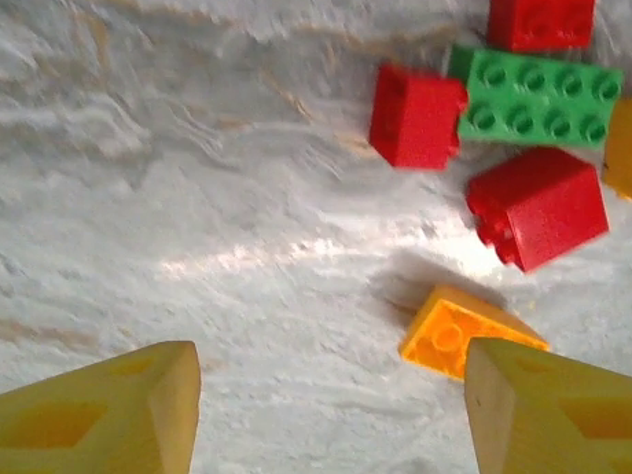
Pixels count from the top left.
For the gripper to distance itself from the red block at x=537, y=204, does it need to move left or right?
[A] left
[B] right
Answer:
[A] left
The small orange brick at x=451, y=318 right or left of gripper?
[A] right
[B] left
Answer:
[A] right
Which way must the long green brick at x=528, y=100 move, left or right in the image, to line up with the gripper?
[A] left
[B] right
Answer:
[A] left
